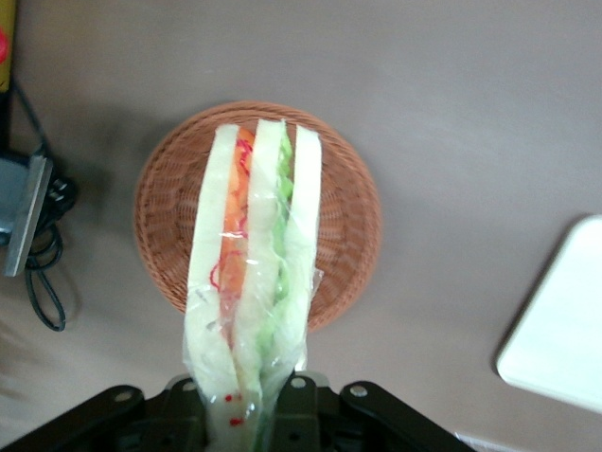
camera range to the spot at pixel (170, 418):
9 centimeters.
farther item, the spot at pixel (50, 207) vs the spot at pixel (355, 415):
The spot at pixel (50, 207).
the spot at pixel (126, 114) z-depth:
46 centimeters.
distance from the spot at pixel (477, 262) to the spot at pixel (465, 238):
4 centimeters.
the spot at pixel (465, 238) camera distance:
48 centimeters.
the spot at pixel (477, 262) distance to camera:
49 centimeters.
